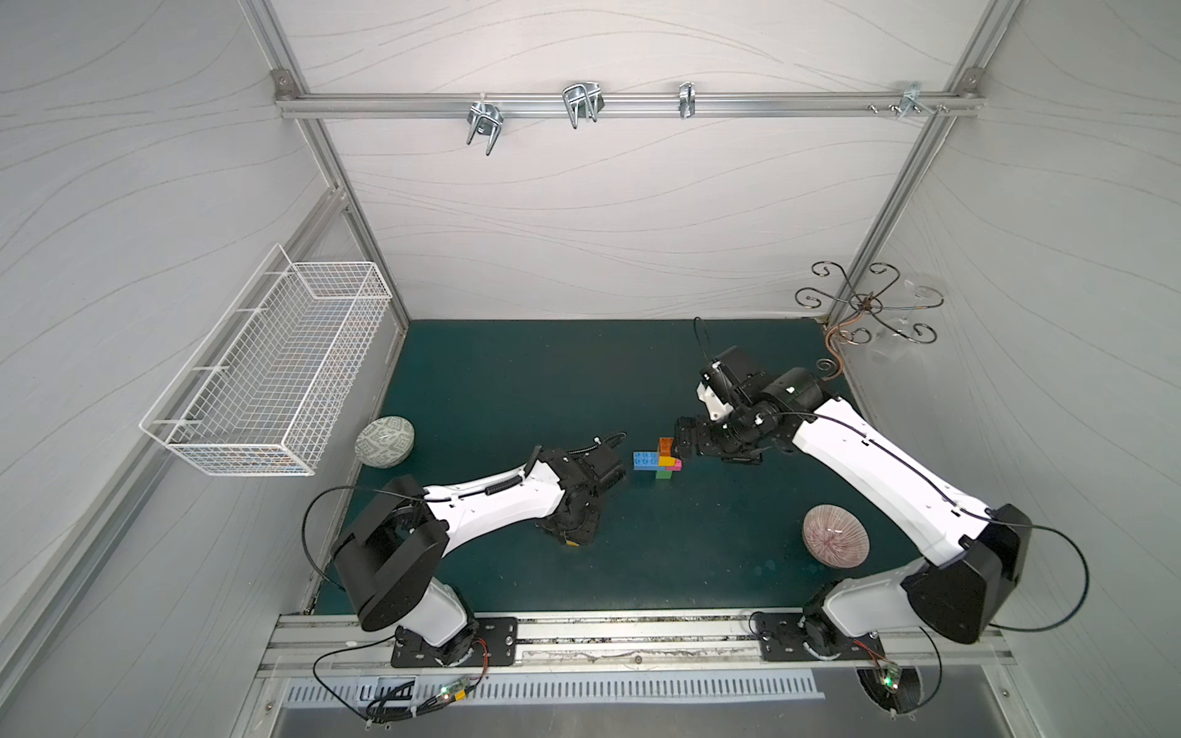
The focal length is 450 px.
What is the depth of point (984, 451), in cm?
78.2
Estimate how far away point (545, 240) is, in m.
1.076
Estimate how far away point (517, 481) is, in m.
0.547
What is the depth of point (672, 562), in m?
0.835
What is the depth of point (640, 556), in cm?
84.3
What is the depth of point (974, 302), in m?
0.815
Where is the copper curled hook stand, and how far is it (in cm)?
(874, 300), 82.9 cm
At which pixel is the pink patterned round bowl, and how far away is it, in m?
(833, 535), 0.850 m
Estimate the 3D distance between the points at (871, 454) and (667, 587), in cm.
48.4
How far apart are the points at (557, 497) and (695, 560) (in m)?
0.396
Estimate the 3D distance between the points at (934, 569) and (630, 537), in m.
0.516
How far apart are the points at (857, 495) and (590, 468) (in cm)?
35.6
